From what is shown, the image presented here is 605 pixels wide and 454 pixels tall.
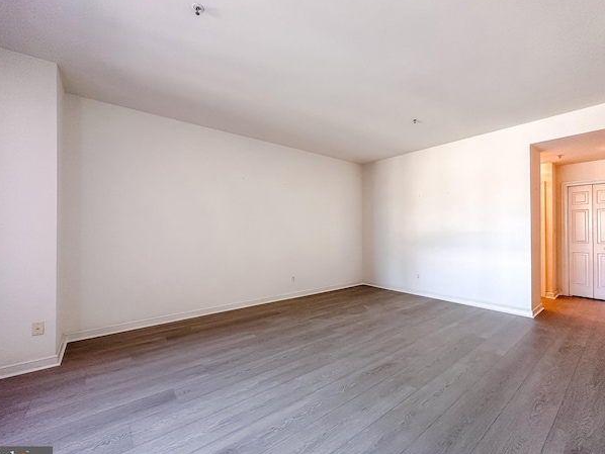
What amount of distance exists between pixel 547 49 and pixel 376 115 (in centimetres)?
169

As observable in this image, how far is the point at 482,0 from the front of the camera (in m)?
1.79

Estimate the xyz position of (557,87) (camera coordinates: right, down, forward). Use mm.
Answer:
(2694, -1474, 2875)

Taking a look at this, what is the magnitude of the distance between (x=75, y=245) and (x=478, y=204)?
5.71 m

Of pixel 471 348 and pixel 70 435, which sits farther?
pixel 471 348

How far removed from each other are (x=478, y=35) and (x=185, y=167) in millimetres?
3526

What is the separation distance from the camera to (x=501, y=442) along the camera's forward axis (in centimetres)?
154

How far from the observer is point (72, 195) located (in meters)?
3.01

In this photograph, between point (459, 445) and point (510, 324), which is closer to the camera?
point (459, 445)

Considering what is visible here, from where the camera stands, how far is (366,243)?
625 cm

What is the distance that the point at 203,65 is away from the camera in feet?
8.13

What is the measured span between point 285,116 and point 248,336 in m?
2.86

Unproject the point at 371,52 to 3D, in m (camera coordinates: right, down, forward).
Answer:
(0.59, -1.49, 2.29)

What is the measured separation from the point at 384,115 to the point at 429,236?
2572mm

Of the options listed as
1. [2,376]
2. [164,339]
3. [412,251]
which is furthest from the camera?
[412,251]

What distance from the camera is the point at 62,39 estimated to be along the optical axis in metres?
2.15

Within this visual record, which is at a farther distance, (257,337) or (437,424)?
(257,337)

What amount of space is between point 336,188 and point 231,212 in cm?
255

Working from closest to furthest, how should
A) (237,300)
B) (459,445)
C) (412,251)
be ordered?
(459,445) < (237,300) < (412,251)

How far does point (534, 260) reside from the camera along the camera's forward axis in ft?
12.9

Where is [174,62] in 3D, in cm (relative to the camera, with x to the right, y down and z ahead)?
(-118, -151, 243)

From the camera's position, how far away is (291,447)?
149 centimetres

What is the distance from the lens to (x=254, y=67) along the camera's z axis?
250cm
